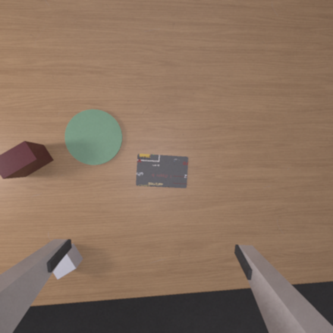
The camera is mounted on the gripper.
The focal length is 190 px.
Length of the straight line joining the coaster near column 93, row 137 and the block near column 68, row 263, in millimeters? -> 193
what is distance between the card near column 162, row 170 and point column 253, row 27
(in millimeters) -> 299
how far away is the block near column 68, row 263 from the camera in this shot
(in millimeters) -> 278
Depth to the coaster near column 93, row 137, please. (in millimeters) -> 306
